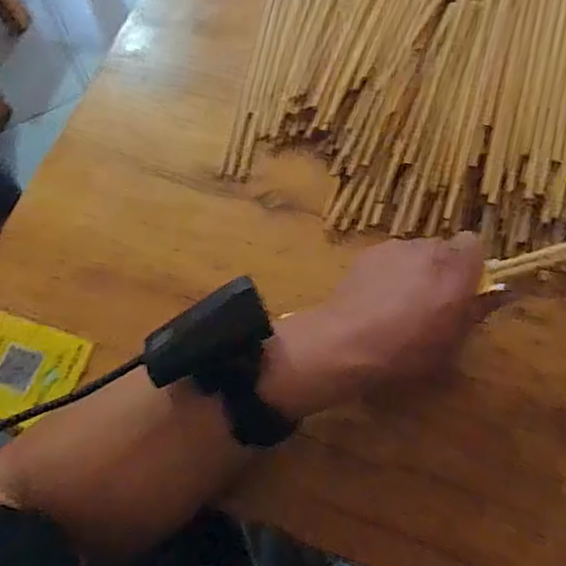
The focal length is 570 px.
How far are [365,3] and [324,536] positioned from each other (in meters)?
0.45

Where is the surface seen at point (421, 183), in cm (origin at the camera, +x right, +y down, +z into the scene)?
(11.0, -8.0, 44.9)

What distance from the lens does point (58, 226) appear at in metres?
0.47

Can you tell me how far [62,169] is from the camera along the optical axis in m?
0.50

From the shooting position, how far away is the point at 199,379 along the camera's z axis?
32.6 cm

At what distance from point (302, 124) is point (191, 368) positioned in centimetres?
25.3

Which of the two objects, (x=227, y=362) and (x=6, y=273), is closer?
(x=227, y=362)

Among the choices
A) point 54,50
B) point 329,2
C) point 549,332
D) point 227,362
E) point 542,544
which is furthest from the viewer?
point 54,50

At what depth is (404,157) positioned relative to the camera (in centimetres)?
45.8

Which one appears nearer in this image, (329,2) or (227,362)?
(227,362)

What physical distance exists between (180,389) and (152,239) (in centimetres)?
16.8

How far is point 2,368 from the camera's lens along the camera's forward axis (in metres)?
0.44

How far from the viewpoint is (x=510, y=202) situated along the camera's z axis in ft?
1.42

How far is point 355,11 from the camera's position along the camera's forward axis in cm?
51.0

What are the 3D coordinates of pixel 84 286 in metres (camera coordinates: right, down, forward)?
(-0.157, 0.001, 0.458)

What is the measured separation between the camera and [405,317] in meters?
0.34

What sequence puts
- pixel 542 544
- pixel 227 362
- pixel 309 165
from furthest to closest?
pixel 309 165, pixel 542 544, pixel 227 362

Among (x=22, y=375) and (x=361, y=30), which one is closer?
(x=22, y=375)

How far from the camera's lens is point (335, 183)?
46.7 centimetres

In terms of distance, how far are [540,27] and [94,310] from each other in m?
0.44

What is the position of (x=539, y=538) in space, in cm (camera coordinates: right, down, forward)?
(16.1, 15.8, 38.5)

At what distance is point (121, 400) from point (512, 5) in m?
0.46

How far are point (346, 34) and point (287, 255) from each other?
0.713 ft
